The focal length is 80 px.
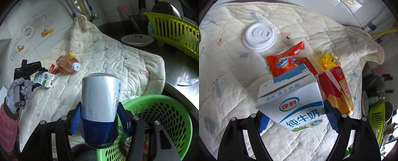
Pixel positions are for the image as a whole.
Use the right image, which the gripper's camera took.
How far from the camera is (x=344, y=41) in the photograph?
0.747 ft

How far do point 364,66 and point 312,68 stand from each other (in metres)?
0.542

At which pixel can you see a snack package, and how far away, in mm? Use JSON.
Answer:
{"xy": [336, 84], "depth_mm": 167}

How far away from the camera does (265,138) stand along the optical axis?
107 millimetres

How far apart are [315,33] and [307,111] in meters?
0.249

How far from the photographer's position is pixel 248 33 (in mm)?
133

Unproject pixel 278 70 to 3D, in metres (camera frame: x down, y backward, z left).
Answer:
(-0.022, -0.162, 0.044)

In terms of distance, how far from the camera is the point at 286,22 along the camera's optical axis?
0.176 m

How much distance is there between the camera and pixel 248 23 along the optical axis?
0.139 m

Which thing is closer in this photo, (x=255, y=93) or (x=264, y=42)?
(x=255, y=93)

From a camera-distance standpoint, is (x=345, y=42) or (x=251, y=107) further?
(x=345, y=42)

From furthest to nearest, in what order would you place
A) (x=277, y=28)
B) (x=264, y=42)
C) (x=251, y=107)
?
(x=277, y=28) > (x=264, y=42) > (x=251, y=107)

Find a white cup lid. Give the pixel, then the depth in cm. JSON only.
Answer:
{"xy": [259, 38], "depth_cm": 14.8}

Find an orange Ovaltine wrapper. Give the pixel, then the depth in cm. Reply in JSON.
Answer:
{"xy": [284, 62], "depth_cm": 16.6}

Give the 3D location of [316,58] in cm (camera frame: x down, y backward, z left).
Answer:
(-7.6, -25.1, -5.8)

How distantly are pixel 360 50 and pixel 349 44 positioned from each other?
5.4cm

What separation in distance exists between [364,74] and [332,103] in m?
0.512

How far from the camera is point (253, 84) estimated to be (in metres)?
0.135

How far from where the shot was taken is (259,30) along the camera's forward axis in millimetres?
145

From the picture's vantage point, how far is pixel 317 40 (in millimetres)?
235
